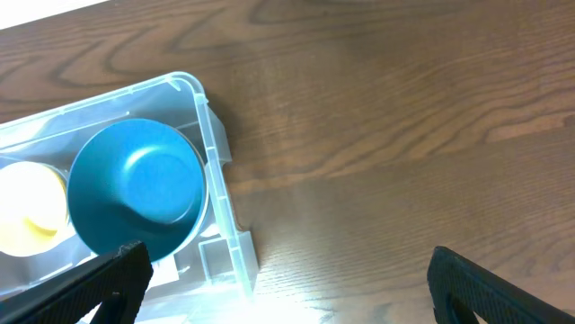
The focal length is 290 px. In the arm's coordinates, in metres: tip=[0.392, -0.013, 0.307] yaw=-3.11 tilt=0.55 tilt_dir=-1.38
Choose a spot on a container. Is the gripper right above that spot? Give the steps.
Container: pixel (202, 283)
Where the gripper would land: (307, 211)
Error right in the picture ≈ -0.149 m
Error up in the picture ≈ -0.102 m
Picture right, in the arm's axes = (cos(yaw), sin(yaw)) = (cos(-3.11), sin(-3.11)) = (-1.000, -0.032)
Picture up, in the arm's axes = (-sin(yaw), cos(yaw)) = (0.032, -1.000)
Move = error right · picture right + error up · picture up = -0.149 · (-1.000, -0.032) + (-0.102) · (0.032, -1.000) = (0.146, 0.107) m
Goal = tip + move = (0.392, -0.013) + (0.146, 0.107) = (0.538, 0.094) m
Length of the move = √(0.146² + 0.107²) = 0.181 m
Lined up (within 0.02 m)? 0.181 ≥ 0.02, so no
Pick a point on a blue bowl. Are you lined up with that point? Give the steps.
Blue bowl: pixel (138, 187)
Where the gripper would land: (307, 211)
Error right in the picture ≈ -0.228 m
Error up in the picture ≈ 0.031 m
Picture right, in the arm's axes = (cos(yaw), sin(yaw)) = (cos(-3.11), sin(-3.11)) = (-1.000, -0.032)
Picture up, in the arm's axes = (-sin(yaw), cos(yaw)) = (0.032, -1.000)
Move = error right · picture right + error up · picture up = -0.228 · (-1.000, -0.032) + 0.031 · (0.032, -1.000) = (0.229, -0.024) m
Goal = tip + move = (0.392, -0.013) + (0.229, -0.024) = (0.621, -0.037) m
Length of the move = √(0.229² + (-0.024)²) = 0.230 m
Lined up (within 0.02 m)? 0.230 ≥ 0.02, so no
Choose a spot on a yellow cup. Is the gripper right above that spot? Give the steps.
Yellow cup: pixel (32, 184)
Where the gripper would land: (307, 211)
Error right in the picture ≈ -0.360 m
Error up in the picture ≈ 0.034 m
Picture right, in the arm's axes = (cos(yaw), sin(yaw)) = (cos(-3.11), sin(-3.11)) = (-1.000, -0.032)
Picture up, in the arm's axes = (-sin(yaw), cos(yaw)) = (0.032, -1.000)
Move = error right · picture right + error up · picture up = -0.360 · (-1.000, -0.032) + 0.034 · (0.032, -1.000) = (0.361, -0.022) m
Goal = tip + move = (0.392, -0.013) + (0.361, -0.022) = (0.753, -0.035) m
Length of the move = √(0.361² + (-0.022)²) = 0.362 m
Lined up (within 0.02 m)? 0.362 ≥ 0.02, so no
